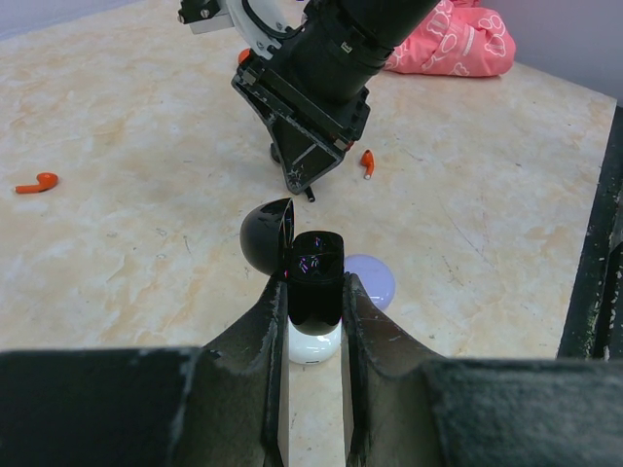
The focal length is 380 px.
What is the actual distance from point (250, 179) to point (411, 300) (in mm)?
186

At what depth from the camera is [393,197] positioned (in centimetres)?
37.4

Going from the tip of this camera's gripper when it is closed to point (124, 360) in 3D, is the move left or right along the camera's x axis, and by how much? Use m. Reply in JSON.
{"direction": "left", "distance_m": 0.019}

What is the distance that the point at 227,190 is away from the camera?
1.163 ft

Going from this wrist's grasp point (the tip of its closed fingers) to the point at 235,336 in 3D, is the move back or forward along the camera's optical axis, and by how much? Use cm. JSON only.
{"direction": "back", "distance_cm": 6.2}

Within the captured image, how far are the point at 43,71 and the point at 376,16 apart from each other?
42.9cm

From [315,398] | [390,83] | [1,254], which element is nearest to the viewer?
[315,398]

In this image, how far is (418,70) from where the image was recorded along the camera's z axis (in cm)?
53.3

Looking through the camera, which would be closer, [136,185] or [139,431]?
[139,431]

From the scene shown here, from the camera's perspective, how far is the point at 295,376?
9.91 inches

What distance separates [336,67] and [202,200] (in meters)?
0.168

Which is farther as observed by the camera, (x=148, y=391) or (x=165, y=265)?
(x=165, y=265)

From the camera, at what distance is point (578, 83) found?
63.1 centimetres

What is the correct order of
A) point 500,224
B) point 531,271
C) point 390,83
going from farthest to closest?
point 390,83 > point 500,224 > point 531,271

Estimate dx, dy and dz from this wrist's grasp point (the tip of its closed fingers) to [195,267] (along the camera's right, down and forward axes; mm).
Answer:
(-96, 7, 148)

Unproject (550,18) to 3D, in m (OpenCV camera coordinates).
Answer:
(0.375, -0.345, 0.603)

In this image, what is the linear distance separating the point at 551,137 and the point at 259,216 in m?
0.485

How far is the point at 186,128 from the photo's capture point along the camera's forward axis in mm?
406

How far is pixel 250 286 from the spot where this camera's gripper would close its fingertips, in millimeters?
153

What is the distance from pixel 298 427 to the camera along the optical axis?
0.761ft

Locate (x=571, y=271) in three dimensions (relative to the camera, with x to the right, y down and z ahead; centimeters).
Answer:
(23.0, 3.4, 33.9)

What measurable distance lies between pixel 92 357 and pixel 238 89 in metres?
0.272

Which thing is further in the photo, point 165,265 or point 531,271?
point 531,271

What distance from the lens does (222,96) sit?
453 millimetres

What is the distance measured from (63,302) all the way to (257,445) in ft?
0.854

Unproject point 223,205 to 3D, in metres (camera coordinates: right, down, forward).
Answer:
(-0.083, -0.025, 0.341)

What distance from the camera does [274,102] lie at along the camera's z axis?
275mm
